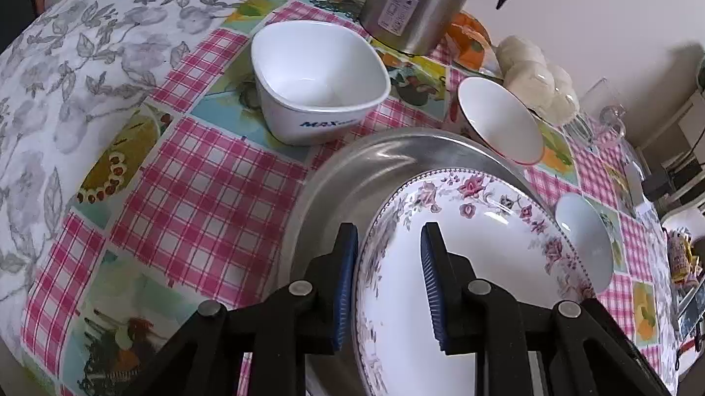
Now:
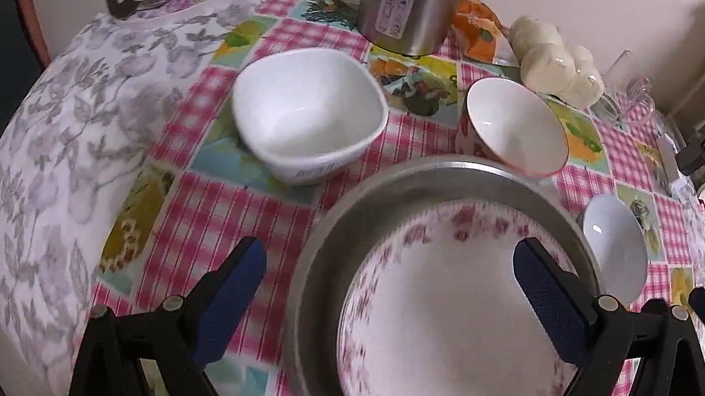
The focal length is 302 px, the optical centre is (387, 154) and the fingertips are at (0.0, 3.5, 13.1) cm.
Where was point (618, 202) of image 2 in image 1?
[589, 207]
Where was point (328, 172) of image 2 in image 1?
[329, 130]
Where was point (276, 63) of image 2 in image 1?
[294, 28]
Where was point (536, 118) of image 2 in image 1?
[517, 120]
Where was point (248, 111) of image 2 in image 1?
[263, 63]
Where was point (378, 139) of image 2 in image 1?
[373, 116]
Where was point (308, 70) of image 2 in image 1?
[320, 40]
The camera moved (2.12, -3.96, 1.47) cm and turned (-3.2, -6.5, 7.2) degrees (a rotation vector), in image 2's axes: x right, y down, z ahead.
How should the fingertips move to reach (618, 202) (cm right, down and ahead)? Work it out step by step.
In image 1: (589, 207)
Lens distortion: too large to triangulate
Estimated depth ≈ 24.5 cm
Right of the camera ≈ 24.2 cm
Down from the camera ≈ 5.0 cm
From the fingertips = (right, down, depth) − fingertips = (24.2, 5.0, 24.5) − (0.0, 3.5, 13.1) = (24.2, 1.5, 11.4) cm
Between the fingers? no
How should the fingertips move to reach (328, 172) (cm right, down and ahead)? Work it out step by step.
In image 1: (329, 130)
Lens distortion: small
Without the rotation = (329, 130) rotated by (3.2, 6.5, -7.2) degrees = (360, 119)
Shift in y = 119 − 172 = -53 px
Pixels from centre = 119 − 154 = -35 px
Depth = (focal length × move down − pixels from centre × move ahead) ÷ shift = (302 × (-3.96) − (-35) × 1.47) ÷ (-53) = (-1195.92 − (-51.45)) ÷ (-53) = -1144.47 ÷ (-53) = 21.6 cm
Right of the camera = (x − centre x) × depth ÷ focal length = (328 − 387) × 21.6 ÷ 302 = -4.2 cm
Down from the camera = (y − centre y) × depth ÷ focal length = (172 − 154) × 21.6 ÷ 302 = 1.3 cm
From the fingertips = (right, down, depth) − fingertips = (-4.2, 1.3, 21.6) − (0.0, 3.5, 13.1) = (-4.2, -2.2, 8.5) cm
Between the fingers? no
